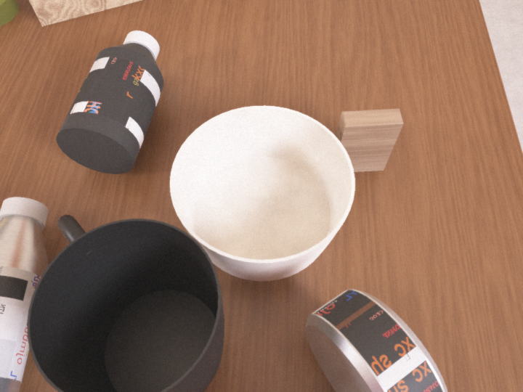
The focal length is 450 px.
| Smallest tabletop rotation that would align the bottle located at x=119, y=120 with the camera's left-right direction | 80 deg |
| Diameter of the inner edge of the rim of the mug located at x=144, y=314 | 87 millimeters |
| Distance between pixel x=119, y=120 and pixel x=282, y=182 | 133 millimeters |
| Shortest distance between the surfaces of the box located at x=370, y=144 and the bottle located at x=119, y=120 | 149 millimeters |
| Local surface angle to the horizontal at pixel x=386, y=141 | 90 deg |
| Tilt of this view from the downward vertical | 30 deg |
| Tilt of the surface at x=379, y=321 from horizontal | 19 deg |
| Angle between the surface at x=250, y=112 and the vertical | 6 deg |
